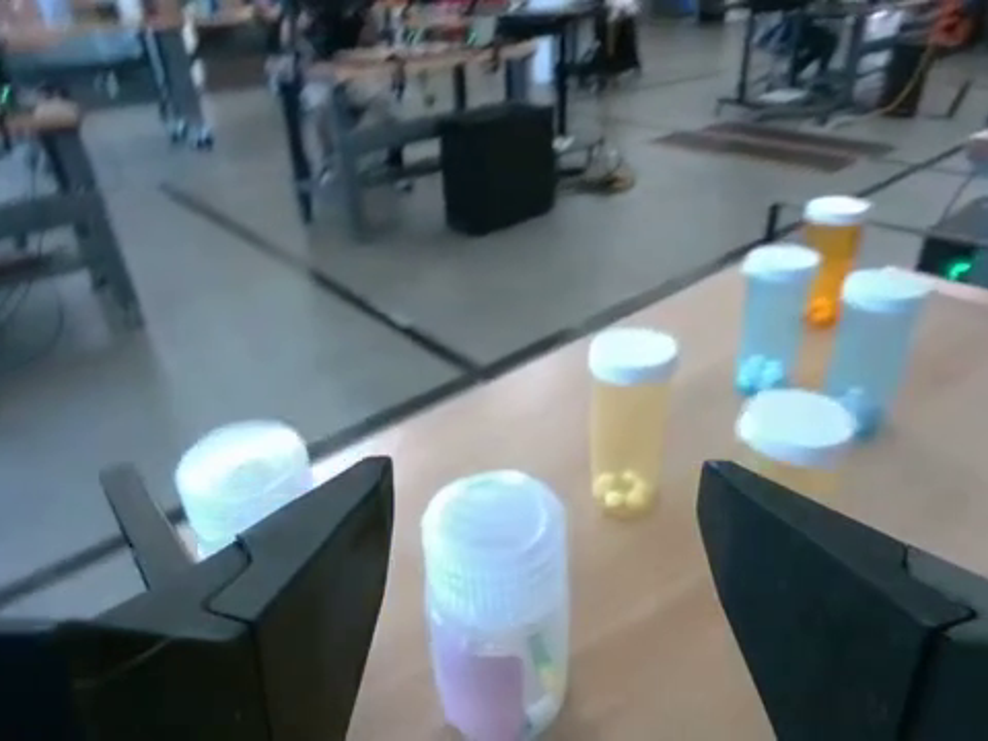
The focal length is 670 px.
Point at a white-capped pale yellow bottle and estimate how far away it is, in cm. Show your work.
Location: (632, 353)
Edge pixels: (591, 422), (667, 422)
Size in the image = 667 - 591 = 76 px
Real size ≈ 2.5 cm
Distance = focal length · real size / size in the image = 670 · 2.5 / 76 = 22.0 cm
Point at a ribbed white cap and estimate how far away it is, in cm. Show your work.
Location: (490, 521)
Edge pixels: (492, 472), (497, 630)
Size in the image = √((497 - 492)² + (630 - 472)²) = 158 px
Real size ≈ 3.7 cm
Distance = focal length · real size / size in the image = 670 · 3.7 / 158 = 15.7 cm
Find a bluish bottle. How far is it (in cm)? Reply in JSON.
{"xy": [779, 268], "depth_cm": 26.5}
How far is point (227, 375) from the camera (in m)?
2.339
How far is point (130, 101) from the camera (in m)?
5.089
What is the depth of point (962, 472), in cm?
24.3
